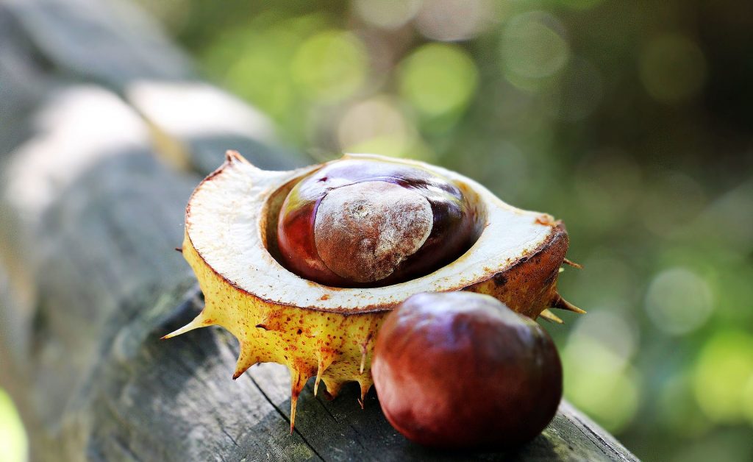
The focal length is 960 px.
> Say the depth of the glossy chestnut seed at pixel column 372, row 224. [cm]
approximately 15.4 cm
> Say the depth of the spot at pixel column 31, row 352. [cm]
approximately 22.9 cm
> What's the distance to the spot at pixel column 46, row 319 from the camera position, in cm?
approximately 23.0 cm
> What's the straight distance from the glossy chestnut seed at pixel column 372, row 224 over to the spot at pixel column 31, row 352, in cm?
approximately 11.5 cm
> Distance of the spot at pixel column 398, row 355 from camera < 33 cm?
yep
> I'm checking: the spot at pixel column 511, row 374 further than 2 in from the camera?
yep
